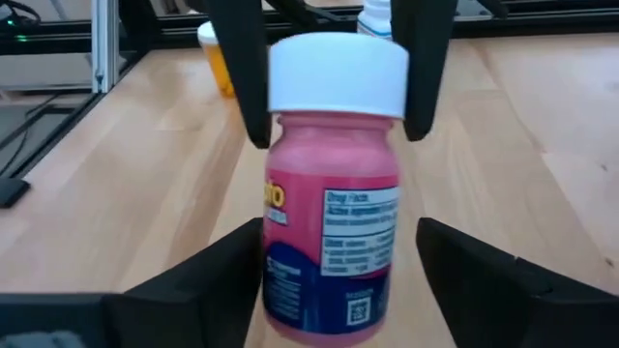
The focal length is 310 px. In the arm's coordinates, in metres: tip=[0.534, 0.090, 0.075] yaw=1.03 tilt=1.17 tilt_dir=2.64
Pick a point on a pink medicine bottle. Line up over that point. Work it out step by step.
Pink medicine bottle: pixel (329, 222)
Where the gripper would land: (341, 228)
Gap right in the picture ≈ -0.003 m
Gap up in the picture ≈ -0.019 m
Picture right, in the arm's axes = (cos(yaw), sin(yaw)) = (cos(1.03), sin(1.03)) = (0.515, 0.857)
Picture up, in the arm's axes = (-sin(yaw), cos(yaw)) = (-0.857, 0.515)
Move = gap right × picture right + gap up × picture up = -0.003 × (0.515, 0.857) + (-0.019) × (-0.857, 0.515) = (0.015, -0.012) m
Target = tip + move = (0.534, 0.090) + (0.015, -0.012) = (0.549, 0.078) m
Length of the move = √(0.015² + (-0.012)²) = 0.019 m
Lined up to begin with (within 0.02 m)? 0.019 < 0.02, so yes
